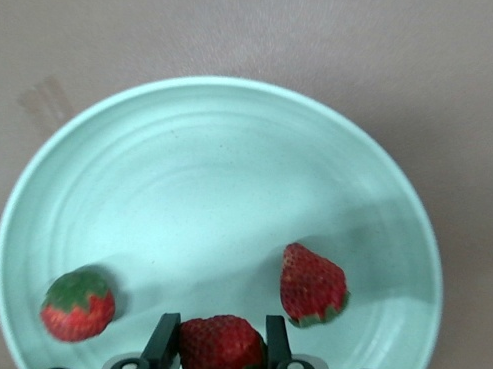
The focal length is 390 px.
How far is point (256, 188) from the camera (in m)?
0.180
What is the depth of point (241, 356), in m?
0.132
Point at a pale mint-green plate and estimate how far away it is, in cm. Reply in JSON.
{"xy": [179, 185], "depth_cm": 18.2}
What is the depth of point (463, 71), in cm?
17.1
